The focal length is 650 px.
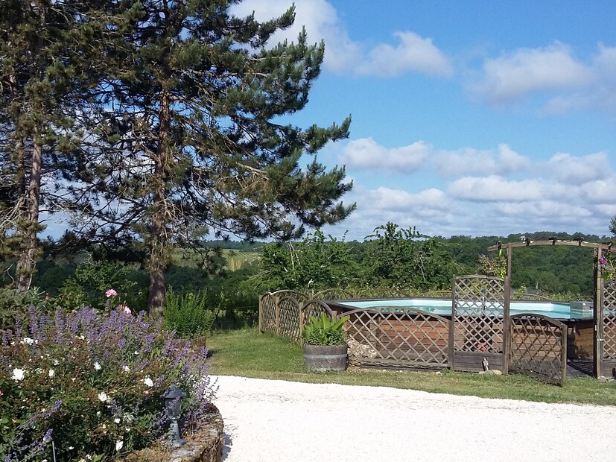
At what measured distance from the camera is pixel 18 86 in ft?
42.2

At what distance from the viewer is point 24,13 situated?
12.1 m

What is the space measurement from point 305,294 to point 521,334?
425 cm

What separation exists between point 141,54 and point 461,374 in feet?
27.2

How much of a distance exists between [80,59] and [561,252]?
69.6 ft

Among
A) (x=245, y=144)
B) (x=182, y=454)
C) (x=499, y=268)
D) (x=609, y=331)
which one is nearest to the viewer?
(x=182, y=454)

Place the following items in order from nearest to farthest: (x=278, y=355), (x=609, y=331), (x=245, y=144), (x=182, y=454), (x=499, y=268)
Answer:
(x=182, y=454) → (x=609, y=331) → (x=278, y=355) → (x=245, y=144) → (x=499, y=268)

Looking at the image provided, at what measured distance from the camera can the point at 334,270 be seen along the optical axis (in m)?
16.4

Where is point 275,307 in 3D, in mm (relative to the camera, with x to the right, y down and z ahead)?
(-728, 1675, 14255)

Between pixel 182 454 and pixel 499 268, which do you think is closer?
pixel 182 454

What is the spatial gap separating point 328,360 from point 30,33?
26.9 feet

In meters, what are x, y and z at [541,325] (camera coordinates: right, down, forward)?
(3.60, 1.46, 10.32)

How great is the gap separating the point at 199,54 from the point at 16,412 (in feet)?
31.9

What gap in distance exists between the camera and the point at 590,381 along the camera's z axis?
9.56m

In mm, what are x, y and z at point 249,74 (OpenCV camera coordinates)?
(-1180, -3166, 13086)

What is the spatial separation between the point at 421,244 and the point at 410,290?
6.25ft

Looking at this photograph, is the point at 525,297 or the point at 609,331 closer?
the point at 609,331

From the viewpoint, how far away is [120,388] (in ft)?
14.1

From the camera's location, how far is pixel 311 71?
1342 centimetres

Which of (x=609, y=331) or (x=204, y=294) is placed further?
(x=204, y=294)

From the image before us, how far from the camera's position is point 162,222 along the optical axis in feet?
42.7

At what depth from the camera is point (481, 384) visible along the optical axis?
9.09m

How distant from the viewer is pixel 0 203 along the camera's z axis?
12243 millimetres
